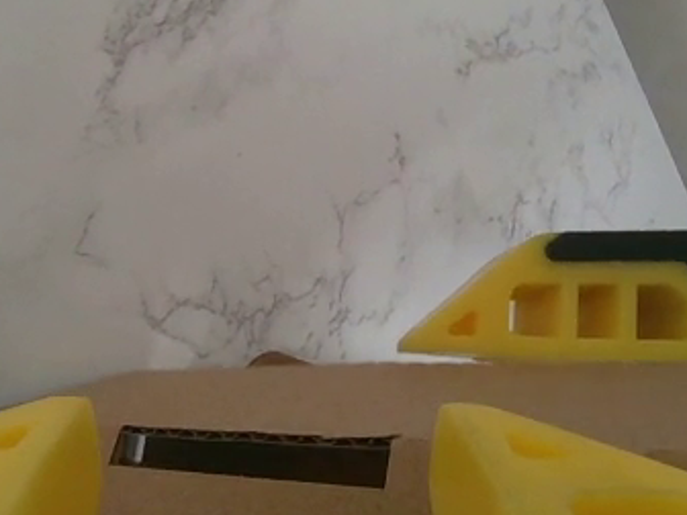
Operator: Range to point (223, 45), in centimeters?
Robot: 26.5
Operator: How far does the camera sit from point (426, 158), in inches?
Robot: 13.5
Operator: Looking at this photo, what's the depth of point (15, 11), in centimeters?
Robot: 20.8
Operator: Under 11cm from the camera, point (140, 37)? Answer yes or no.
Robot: no
